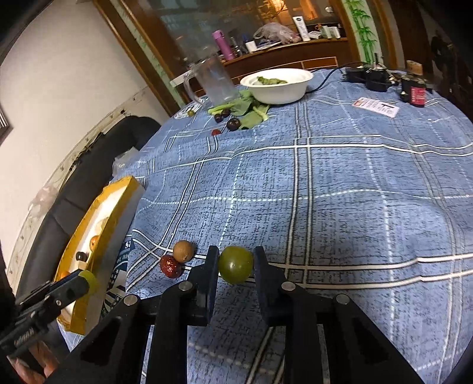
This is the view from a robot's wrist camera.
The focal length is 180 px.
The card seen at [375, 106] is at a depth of 20.9 cm.
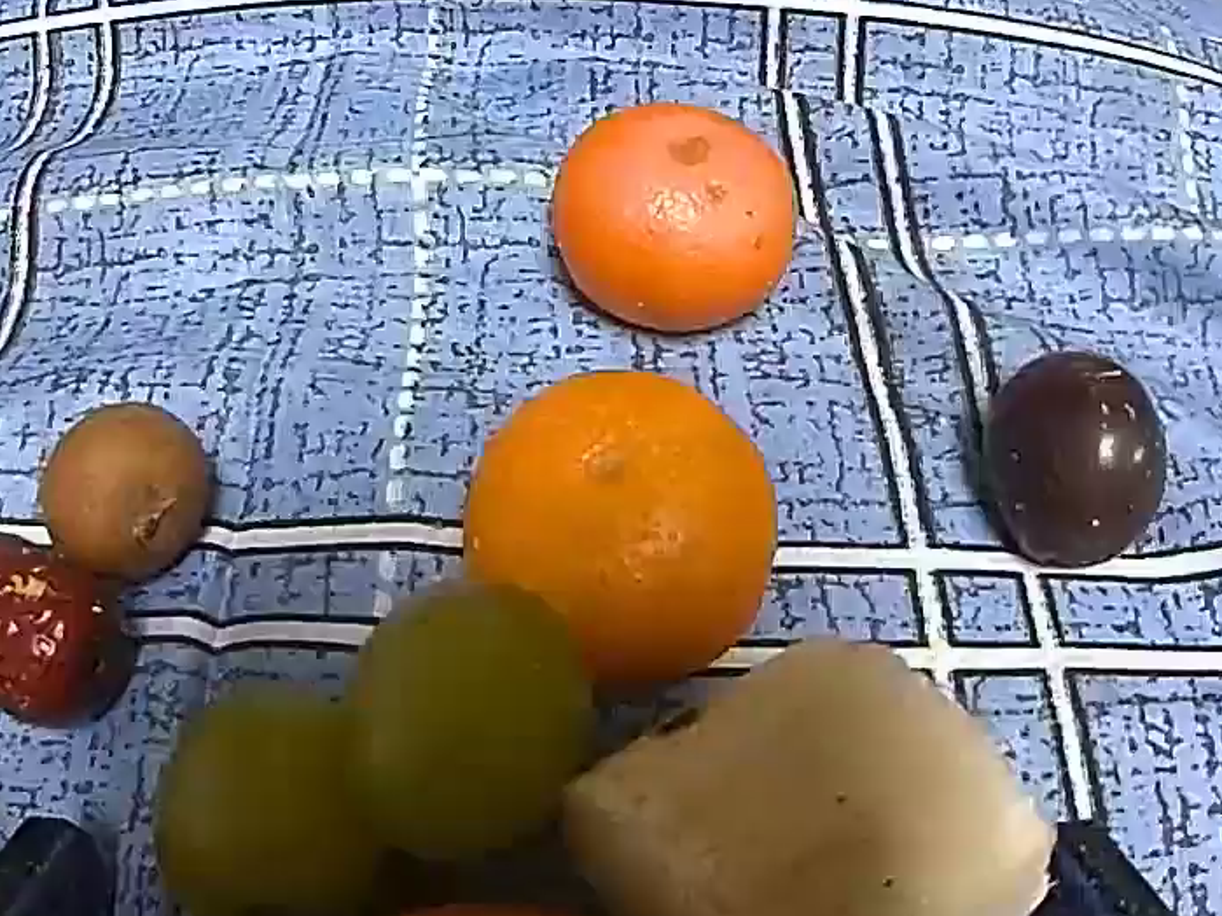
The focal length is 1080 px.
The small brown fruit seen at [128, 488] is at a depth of 12.4 cm.
